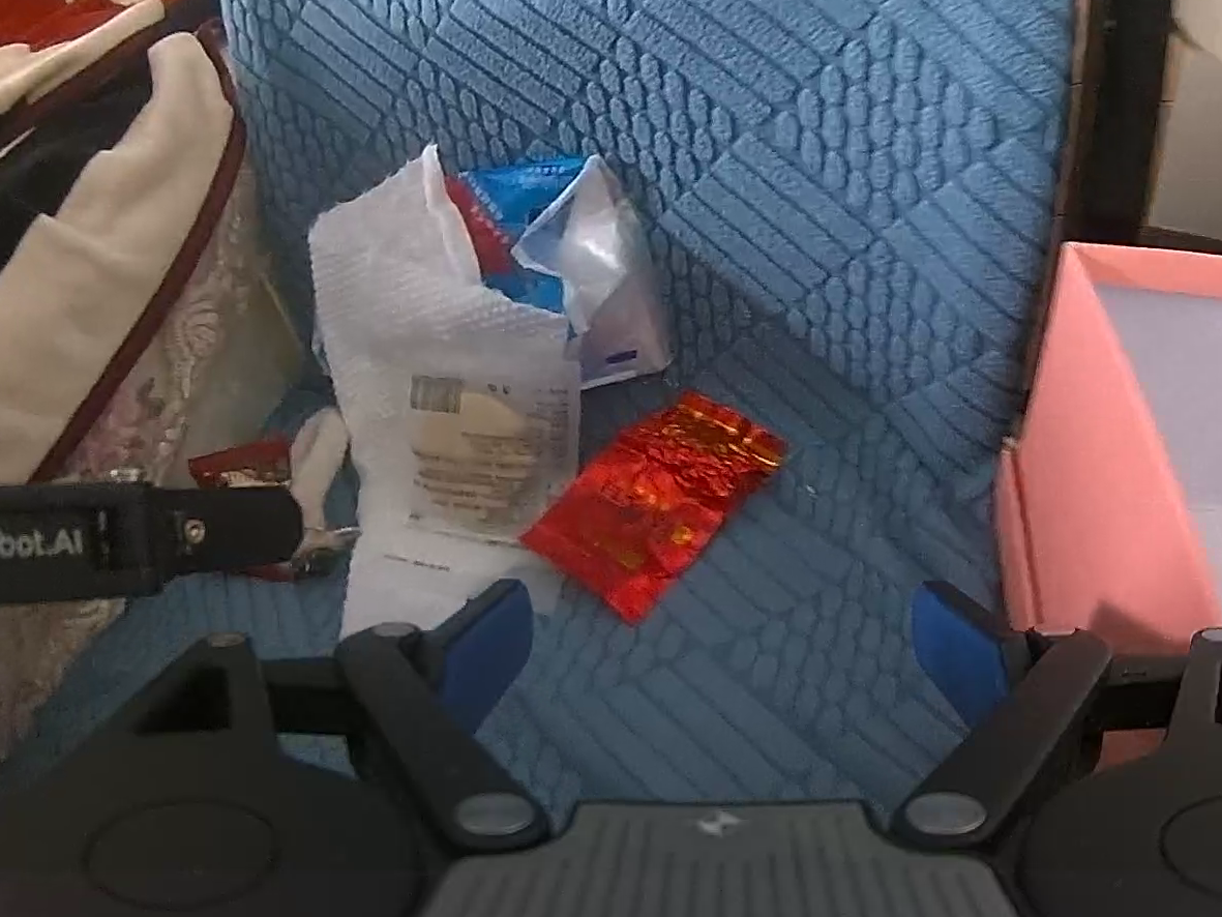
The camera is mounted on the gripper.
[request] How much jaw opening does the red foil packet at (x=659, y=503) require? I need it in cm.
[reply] 5.7 cm
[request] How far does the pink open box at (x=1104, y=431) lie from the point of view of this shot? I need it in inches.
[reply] 7.1 in
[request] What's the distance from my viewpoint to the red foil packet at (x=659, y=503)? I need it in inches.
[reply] 11.5 in
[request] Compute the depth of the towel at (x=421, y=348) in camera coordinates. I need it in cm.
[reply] 28.6 cm
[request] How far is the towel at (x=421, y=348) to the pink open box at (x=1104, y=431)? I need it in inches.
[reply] 9.6 in
